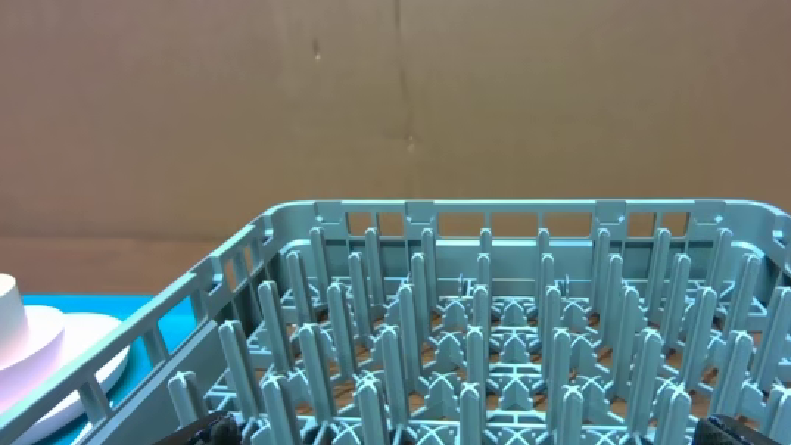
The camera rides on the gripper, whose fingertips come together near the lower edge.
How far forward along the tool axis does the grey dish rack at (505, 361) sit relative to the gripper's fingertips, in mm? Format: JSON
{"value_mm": 248}

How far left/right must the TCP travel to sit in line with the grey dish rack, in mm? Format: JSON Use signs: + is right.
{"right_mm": 30}

